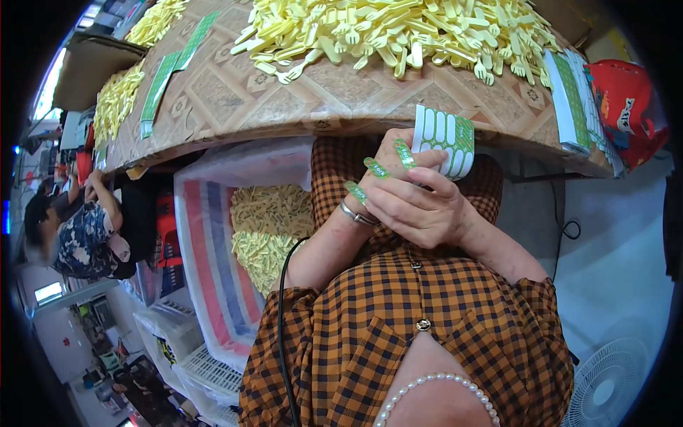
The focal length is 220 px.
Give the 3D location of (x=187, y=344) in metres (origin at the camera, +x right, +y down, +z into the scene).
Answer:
(-1.077, 0.810, 1.056)

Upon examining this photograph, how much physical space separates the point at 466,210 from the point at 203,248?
970 millimetres

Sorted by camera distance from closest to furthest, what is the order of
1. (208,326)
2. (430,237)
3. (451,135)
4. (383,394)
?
(383,394)
(430,237)
(451,135)
(208,326)

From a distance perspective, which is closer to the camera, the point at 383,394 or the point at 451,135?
the point at 383,394

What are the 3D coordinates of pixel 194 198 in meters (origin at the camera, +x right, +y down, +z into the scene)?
(-0.662, -0.123, 0.800)

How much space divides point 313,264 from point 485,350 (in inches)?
9.37

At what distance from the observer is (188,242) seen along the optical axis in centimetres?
72.6

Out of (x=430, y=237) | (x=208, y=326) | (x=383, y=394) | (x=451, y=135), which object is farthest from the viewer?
(x=208, y=326)

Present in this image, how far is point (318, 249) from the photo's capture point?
0.295 meters

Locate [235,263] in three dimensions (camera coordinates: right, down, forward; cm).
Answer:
(-57.1, 19.2, 103.3)

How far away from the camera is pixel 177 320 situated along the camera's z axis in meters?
1.082

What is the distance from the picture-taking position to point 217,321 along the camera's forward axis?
0.802 m

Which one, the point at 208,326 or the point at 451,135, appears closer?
the point at 451,135

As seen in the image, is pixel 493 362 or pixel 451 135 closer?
pixel 493 362

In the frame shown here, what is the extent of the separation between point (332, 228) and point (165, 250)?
1566 mm

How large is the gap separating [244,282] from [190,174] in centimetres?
64.0

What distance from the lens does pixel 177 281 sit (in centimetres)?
126.3

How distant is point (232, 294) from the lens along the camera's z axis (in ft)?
3.161

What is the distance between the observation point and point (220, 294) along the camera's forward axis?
875mm

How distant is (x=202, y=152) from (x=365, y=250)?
1.261 metres

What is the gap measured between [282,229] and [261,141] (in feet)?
1.590

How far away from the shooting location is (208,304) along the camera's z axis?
2.518 feet

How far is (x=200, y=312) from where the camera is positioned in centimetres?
72.8
